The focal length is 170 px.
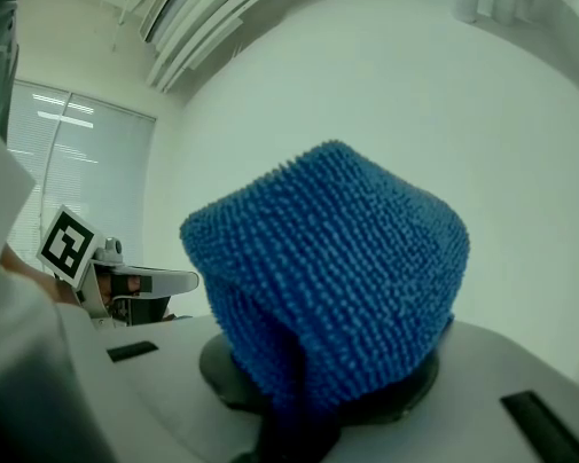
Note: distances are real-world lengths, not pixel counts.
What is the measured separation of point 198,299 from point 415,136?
1365mm

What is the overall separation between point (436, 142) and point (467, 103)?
0.19 m

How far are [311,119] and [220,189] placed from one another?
68.9 centimetres

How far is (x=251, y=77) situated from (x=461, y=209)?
1363 millimetres

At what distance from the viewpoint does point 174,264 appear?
1.48 meters

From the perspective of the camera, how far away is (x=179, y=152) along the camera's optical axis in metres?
1.60

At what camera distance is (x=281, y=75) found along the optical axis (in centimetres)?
73.8

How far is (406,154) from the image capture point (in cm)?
43.2

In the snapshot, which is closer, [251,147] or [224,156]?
[251,147]

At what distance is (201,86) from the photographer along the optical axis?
56.92 inches

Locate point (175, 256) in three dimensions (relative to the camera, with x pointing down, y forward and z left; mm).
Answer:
(233, 1436, 991)

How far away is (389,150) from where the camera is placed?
1.522ft

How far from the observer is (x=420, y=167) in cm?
41.1

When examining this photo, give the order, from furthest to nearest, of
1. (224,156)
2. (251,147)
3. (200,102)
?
(200,102), (224,156), (251,147)

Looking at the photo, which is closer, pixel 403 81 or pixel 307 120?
pixel 403 81

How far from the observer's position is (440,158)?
1.206 feet

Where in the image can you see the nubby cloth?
(330, 271)

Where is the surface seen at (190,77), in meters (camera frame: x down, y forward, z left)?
(-1.921, 1.640, 1.395)
